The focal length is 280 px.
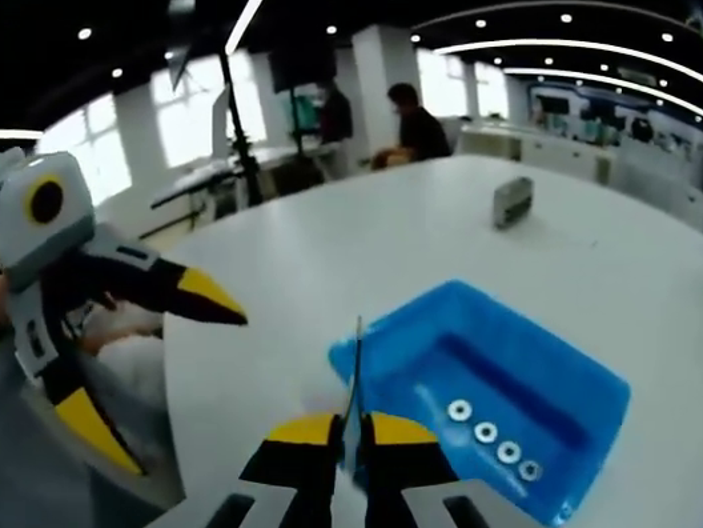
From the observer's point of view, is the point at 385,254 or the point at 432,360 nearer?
the point at 432,360

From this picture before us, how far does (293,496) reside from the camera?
4.6cm

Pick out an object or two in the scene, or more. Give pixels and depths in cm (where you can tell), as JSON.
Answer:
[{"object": "tweezers", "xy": [354, 367]}, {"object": "container", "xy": [558, 390], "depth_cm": 13.9}, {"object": "table", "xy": [320, 256], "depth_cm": 40.6}]

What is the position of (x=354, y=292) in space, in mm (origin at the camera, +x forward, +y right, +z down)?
(317, 4, 32)

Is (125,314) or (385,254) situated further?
(125,314)

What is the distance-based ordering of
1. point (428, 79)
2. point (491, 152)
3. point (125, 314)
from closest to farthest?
point (125, 314) < point (491, 152) < point (428, 79)

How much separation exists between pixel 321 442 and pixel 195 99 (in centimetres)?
439.2

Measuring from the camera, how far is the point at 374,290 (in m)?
0.317

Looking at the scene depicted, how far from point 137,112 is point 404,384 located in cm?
462.3

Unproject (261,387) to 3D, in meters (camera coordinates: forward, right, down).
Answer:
(0.212, -0.075, 0.102)

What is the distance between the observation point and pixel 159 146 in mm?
3089

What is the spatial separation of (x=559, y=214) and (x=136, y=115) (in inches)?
183.56

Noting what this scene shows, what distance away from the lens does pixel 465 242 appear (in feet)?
1.286

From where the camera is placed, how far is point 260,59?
10.460 ft

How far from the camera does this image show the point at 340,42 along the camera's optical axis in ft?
11.250

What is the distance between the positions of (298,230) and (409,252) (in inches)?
8.68

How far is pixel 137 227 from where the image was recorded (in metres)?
3.397

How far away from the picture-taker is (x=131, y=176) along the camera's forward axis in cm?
306.1
